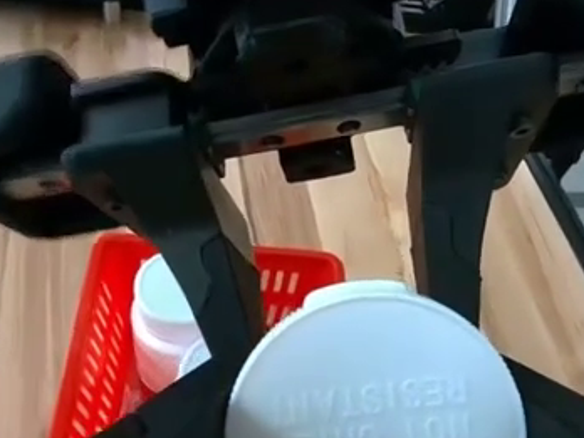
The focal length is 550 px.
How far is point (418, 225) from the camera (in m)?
0.13
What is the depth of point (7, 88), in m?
0.12
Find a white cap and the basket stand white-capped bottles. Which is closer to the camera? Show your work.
White cap: at (375, 420), depth ≈ 7.9 cm
Basket stand white-capped bottles: at (163, 311), depth ≈ 21.0 cm
Compare the depths: 7.9 < 21.0
Closer: white cap
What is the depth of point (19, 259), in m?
0.29
